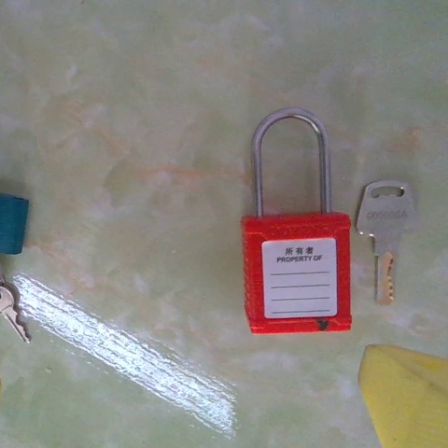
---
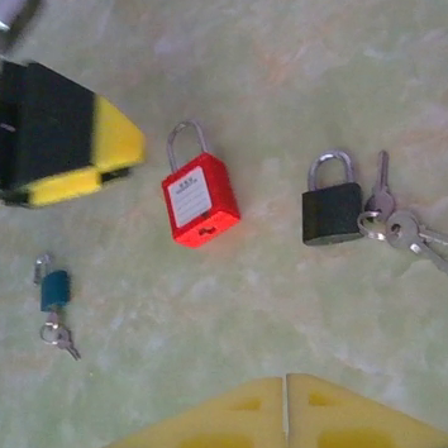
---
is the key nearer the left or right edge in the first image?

right

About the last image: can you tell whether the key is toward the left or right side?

right

